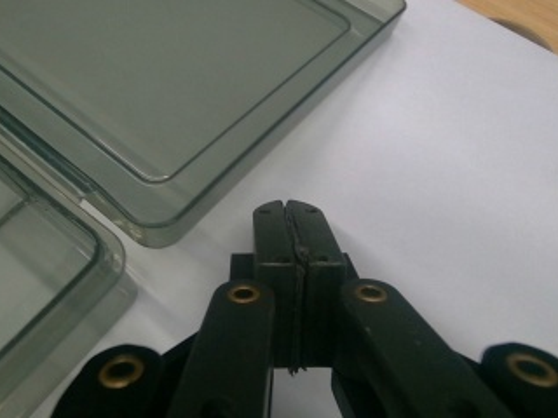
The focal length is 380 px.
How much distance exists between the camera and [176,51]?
133 millimetres

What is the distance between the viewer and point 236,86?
130 millimetres

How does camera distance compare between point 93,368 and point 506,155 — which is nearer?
point 93,368

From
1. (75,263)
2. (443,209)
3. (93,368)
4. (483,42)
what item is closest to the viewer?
(93,368)

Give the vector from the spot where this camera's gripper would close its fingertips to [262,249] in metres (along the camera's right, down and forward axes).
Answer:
(-0.004, 0.002, -0.032)

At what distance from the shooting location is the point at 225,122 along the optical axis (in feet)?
0.401

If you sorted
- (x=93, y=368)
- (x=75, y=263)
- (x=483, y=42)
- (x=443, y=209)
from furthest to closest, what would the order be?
1. (x=483, y=42)
2. (x=443, y=209)
3. (x=75, y=263)
4. (x=93, y=368)

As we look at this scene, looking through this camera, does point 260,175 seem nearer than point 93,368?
No

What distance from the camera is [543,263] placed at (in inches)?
4.87

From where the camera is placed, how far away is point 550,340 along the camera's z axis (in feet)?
0.374

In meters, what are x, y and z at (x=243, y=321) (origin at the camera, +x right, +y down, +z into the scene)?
(-0.006, 0.019, 0.063)

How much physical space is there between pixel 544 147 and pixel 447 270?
0.065 m

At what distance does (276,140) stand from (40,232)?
79mm

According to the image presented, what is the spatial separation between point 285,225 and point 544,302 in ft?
0.282

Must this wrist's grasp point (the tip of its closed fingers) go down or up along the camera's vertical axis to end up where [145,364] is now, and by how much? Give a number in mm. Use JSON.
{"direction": "down", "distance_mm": 17}

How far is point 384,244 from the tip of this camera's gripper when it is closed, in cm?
3.3

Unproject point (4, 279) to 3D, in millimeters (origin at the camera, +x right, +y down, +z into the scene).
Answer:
(-77, 20, 101)

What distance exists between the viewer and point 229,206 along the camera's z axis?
0.119 m

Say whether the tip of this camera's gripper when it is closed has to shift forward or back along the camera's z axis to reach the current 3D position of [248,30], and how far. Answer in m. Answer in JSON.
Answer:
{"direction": "forward", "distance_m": 0.030}

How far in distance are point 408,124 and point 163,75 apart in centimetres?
8.8

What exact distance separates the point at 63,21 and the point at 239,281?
0.121 m

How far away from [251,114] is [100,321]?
7.8cm

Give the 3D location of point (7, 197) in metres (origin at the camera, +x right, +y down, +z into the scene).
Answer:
(-0.083, -0.003, 0.110)

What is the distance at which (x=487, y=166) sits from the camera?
136 millimetres

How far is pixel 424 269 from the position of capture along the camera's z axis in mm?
118

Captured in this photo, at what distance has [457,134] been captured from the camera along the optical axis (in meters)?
0.141

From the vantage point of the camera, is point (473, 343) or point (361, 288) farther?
point (473, 343)
